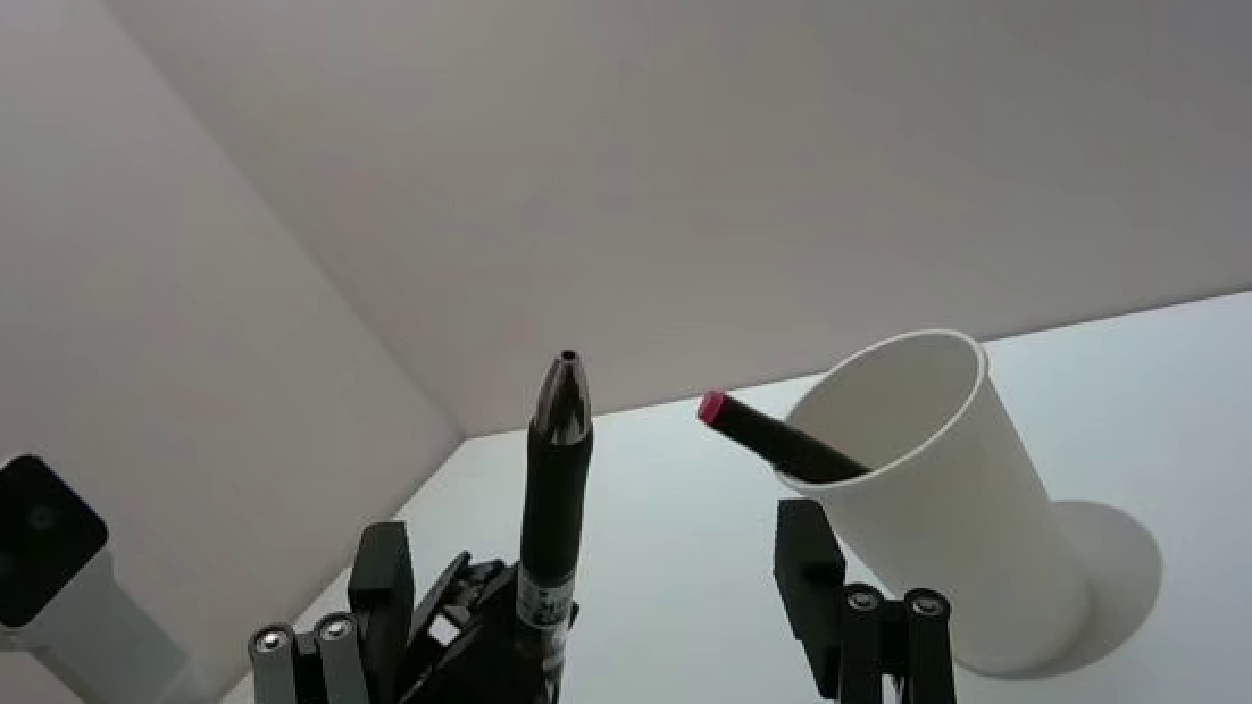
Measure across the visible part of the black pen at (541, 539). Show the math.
Real size ≈ 1.1 cm
Opposite edges: (520, 538), (577, 542)
Size in pixels = √((577 − 520)² + (542 − 538)²) = 57 px
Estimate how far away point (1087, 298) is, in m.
0.486
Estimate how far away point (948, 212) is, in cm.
50.5
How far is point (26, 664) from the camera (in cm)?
67.8
